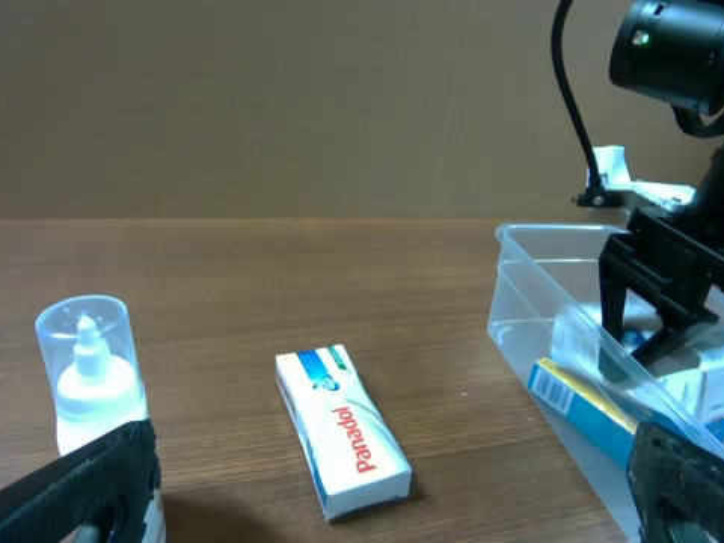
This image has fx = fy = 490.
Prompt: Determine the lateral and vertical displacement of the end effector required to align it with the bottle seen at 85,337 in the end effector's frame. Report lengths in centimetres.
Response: 11.6 cm left, then 2.9 cm down.

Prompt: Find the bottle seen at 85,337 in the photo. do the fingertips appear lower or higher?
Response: Lower.

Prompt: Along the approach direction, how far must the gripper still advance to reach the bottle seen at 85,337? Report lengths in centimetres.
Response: About 8.1 cm.

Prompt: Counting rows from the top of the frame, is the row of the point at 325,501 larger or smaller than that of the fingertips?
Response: Larger.

